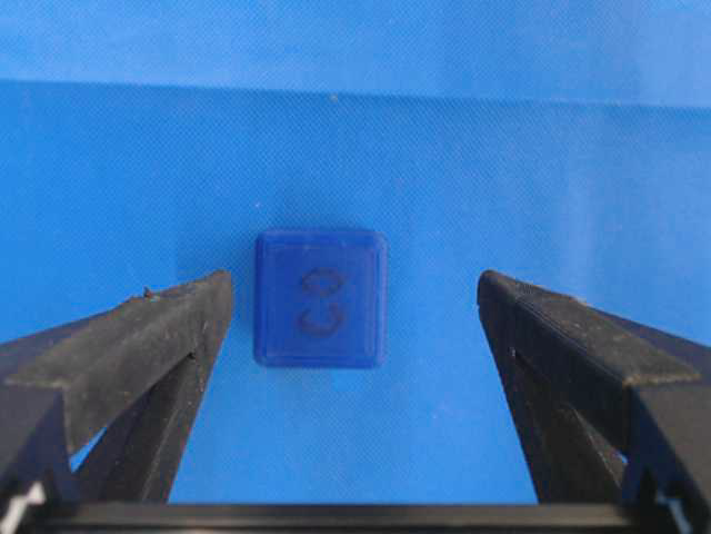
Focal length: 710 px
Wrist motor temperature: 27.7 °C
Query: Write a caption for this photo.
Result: A small blue square block with dark markings sits on a blue surface between two black gripper fingers.
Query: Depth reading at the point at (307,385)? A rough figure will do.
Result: 24 centimeters
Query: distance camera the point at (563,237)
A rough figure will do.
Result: 25 centimeters
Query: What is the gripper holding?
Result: The gripper isn't holding anything.
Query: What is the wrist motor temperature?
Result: The wrist motor temperature is 27.7 °C.
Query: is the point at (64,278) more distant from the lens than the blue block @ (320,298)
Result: yes
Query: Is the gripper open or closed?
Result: The gripper is open.
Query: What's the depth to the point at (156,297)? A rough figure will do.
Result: 14 centimeters
